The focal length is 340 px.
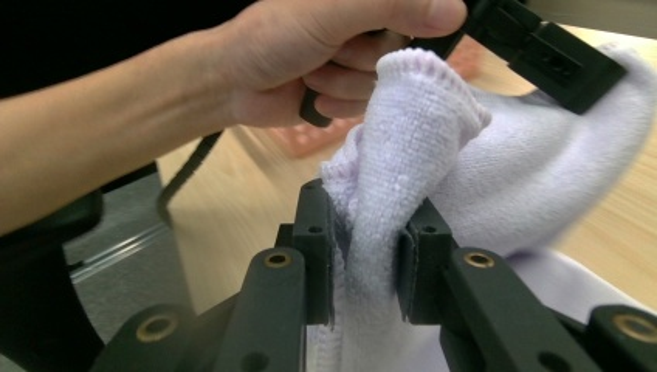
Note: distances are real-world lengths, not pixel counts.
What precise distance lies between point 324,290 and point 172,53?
15.3cm

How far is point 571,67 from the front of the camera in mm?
155

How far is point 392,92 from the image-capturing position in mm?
84

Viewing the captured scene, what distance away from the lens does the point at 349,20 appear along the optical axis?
0.14 metres

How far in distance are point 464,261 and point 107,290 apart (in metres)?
1.40

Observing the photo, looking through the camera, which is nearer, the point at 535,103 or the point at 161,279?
the point at 535,103

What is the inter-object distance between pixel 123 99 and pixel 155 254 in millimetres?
1251

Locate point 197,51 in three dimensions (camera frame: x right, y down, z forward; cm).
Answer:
(-6.5, -6.8, 16.8)

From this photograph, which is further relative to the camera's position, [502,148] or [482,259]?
[502,148]

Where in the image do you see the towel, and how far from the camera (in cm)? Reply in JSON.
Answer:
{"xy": [403, 186], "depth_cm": 8.4}

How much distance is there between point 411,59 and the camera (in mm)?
81

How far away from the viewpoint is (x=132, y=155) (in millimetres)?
194

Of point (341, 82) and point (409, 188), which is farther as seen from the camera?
point (341, 82)

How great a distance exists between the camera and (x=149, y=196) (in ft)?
5.11

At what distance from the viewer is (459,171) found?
0.13 metres

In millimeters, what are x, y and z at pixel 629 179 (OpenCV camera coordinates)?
(236, -6, 260)

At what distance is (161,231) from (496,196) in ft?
4.69

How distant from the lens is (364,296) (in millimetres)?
89
